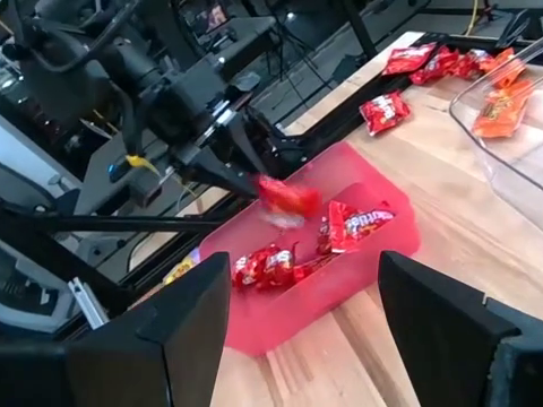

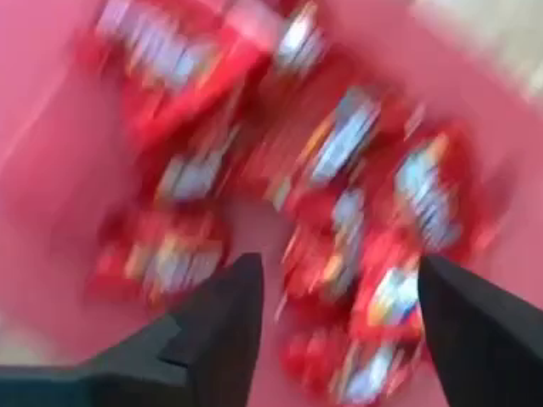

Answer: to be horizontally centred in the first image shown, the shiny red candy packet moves left.
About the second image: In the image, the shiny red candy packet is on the left.
